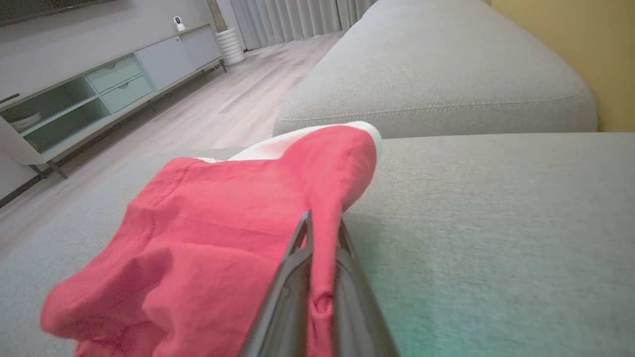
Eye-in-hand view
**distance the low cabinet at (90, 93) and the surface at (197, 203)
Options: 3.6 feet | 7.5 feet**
7.5 feet

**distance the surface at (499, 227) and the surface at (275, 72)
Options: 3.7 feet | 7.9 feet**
7.9 feet

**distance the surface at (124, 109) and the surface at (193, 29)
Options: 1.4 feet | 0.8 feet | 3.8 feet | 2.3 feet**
3.8 feet

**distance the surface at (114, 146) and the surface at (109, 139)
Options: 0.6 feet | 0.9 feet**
0.9 feet

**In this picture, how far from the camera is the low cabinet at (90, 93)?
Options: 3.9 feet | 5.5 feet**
5.5 feet

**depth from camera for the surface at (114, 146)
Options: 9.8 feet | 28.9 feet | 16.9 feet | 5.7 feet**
5.7 feet

